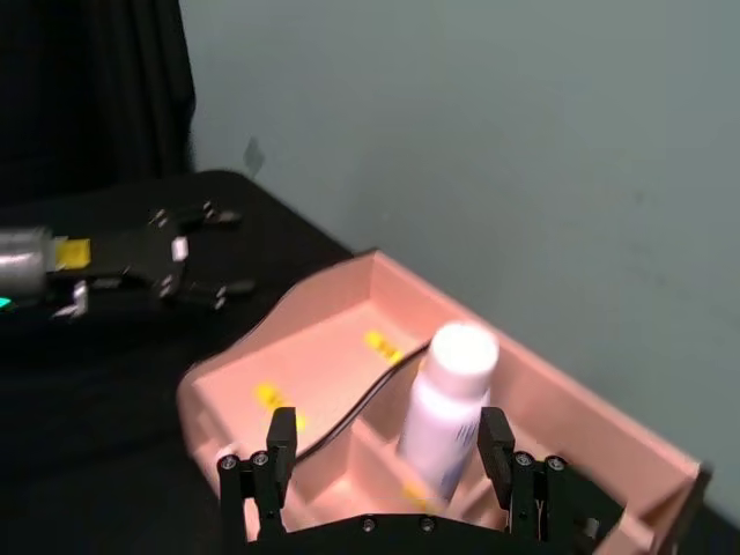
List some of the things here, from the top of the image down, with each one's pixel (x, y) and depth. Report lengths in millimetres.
pink storage box: [342, 326]; 400 mm
white bottle: [450, 390]; 232 mm

